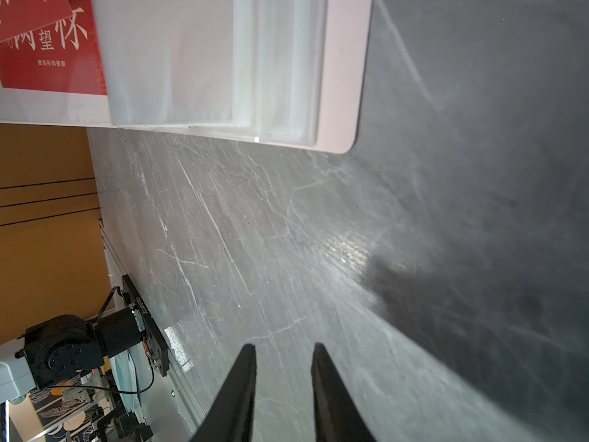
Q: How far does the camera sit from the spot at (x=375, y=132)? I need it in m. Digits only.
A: 0.091
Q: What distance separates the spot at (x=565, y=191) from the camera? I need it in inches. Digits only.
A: 2.5
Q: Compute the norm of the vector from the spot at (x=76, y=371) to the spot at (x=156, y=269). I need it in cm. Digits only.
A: 19.2
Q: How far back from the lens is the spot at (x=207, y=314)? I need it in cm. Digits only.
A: 23.7
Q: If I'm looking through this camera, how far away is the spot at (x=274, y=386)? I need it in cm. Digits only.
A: 17.9
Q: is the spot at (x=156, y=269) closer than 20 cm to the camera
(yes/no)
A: No.
